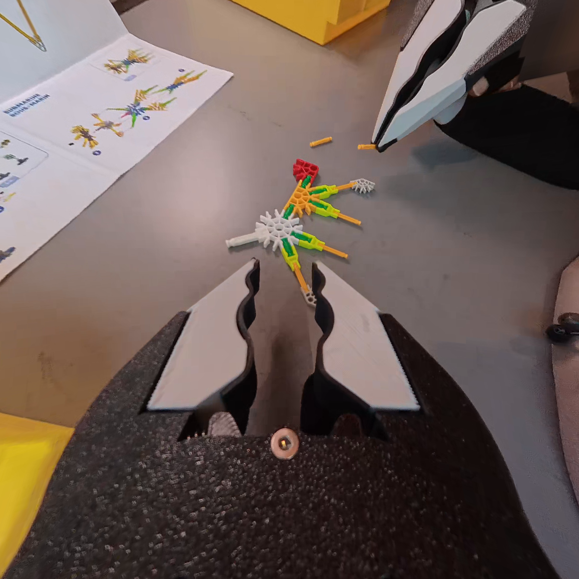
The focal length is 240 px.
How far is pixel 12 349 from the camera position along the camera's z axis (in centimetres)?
14.8

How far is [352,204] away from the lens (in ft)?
0.717

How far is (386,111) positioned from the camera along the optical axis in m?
0.199

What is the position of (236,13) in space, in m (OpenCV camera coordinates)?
(-0.075, -0.392, 0.345)

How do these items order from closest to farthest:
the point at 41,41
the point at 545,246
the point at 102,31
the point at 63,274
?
the point at 63,274 < the point at 545,246 < the point at 41,41 < the point at 102,31

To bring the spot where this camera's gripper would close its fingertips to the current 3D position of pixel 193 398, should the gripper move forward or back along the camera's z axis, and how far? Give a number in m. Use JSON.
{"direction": "back", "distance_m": 0.088}

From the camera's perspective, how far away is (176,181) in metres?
0.213

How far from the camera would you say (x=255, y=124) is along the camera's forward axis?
0.252 meters

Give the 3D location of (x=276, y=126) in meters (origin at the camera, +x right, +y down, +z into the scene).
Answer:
(-0.014, -0.170, 0.253)

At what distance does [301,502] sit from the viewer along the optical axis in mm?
44

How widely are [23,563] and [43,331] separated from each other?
0.527ft

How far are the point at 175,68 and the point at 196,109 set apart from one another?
7.9 cm

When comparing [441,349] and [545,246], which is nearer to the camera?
[441,349]

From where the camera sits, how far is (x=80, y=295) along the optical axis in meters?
0.166

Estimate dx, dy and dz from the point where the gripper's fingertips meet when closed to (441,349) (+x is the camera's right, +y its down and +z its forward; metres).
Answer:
(0.107, 0.057, 0.018)

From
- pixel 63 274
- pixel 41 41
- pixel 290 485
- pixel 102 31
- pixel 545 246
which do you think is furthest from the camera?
pixel 102 31

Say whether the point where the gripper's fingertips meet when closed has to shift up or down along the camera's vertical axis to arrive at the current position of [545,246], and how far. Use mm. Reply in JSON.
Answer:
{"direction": "up", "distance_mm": 23}

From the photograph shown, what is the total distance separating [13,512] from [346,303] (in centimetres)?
13.8

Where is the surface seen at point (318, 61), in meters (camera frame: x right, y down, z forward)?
(0.037, -0.292, 0.310)

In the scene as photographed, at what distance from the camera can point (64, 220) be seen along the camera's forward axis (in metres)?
0.188

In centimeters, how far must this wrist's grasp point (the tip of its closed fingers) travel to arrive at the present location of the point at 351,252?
6.9

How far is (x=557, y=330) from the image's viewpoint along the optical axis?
0.165m

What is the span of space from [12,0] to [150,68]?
10.8 cm

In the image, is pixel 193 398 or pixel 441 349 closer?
pixel 193 398

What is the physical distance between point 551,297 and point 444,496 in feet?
0.779

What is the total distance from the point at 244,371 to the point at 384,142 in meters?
0.223

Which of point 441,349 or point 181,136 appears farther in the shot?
point 181,136
